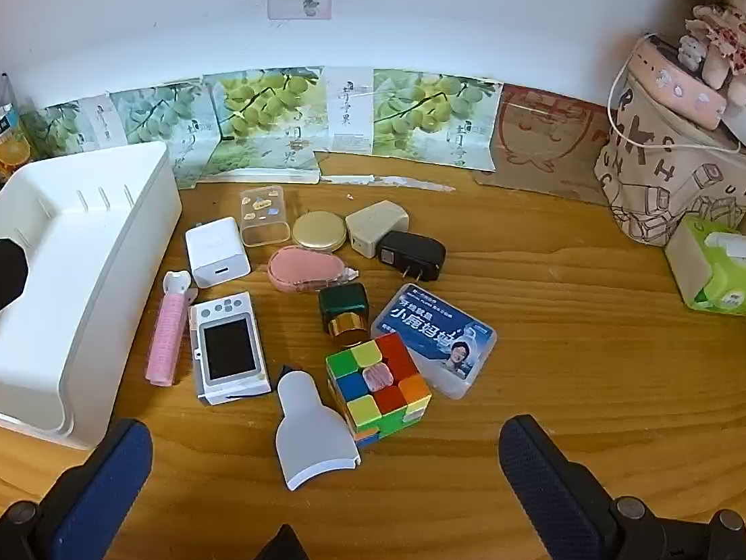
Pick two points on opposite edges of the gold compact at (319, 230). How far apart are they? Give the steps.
True span: about 5.4 cm
Edges: (293, 225), (345, 236)
Span in the image = sqrt((345 - 293)^2 + (236 - 225)^2) = 53 px
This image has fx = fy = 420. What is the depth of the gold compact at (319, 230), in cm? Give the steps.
Distance from the camera = focal length * true span / span in the image = 420 * 5.4 / 53 = 42.8 cm
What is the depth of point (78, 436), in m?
0.264
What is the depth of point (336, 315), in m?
0.329
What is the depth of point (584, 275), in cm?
38.0
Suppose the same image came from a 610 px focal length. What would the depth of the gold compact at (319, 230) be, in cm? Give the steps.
Distance from the camera = focal length * true span / span in the image = 610 * 5.4 / 53 = 62.2 cm
